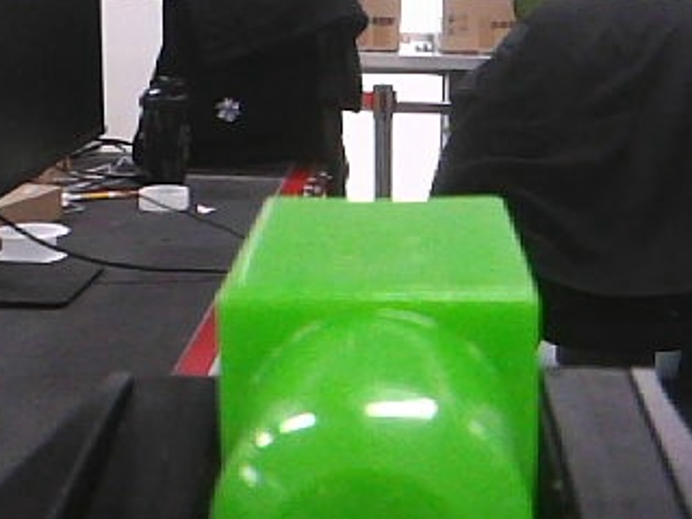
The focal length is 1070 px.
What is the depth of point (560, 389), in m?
0.10
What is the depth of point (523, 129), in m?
1.92
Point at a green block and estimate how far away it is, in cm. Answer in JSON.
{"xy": [376, 294], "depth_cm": 9.5}
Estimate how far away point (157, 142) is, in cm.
180.7
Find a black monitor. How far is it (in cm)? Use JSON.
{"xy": [14, 98], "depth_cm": 120.6}
